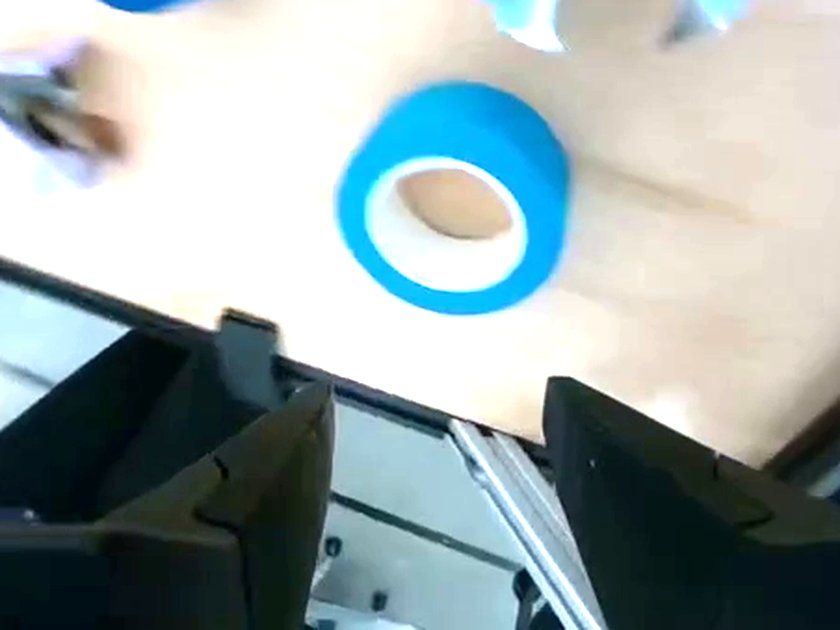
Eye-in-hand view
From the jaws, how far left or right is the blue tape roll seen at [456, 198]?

Right by 0.013 m

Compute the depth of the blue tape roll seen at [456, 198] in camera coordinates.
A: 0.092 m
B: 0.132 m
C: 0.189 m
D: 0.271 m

C: 0.189 m

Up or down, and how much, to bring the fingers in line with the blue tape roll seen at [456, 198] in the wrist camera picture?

Up by 0.019 m

